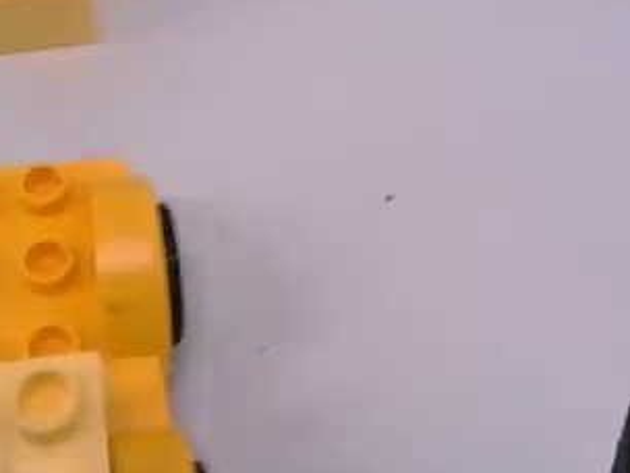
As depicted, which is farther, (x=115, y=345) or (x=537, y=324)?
(x=537, y=324)

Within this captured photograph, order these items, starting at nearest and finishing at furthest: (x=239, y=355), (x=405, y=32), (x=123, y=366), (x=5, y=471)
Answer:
(x=5, y=471) → (x=123, y=366) → (x=239, y=355) → (x=405, y=32)

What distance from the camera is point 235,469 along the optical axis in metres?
0.15

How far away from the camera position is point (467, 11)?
0.743ft

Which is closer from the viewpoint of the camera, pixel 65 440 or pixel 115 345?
pixel 65 440

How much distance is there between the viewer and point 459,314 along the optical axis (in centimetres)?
17.5

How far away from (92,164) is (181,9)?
7.1cm

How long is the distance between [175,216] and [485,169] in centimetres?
7.5

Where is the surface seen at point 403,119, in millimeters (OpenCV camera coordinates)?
(21, -29, 201)

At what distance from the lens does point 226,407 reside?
15.5 centimetres

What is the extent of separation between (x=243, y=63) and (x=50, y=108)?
50mm

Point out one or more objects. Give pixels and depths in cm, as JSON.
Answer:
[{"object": "yellow car", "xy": [3, 249], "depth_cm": 13.8}]

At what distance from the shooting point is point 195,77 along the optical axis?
0.20 meters

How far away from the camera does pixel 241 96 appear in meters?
0.20

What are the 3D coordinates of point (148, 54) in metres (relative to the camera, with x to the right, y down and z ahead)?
(-0.042, -0.046, 0.200)

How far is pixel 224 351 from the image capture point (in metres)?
0.16

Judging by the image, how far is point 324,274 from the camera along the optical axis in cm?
17.4

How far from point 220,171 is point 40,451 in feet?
0.29
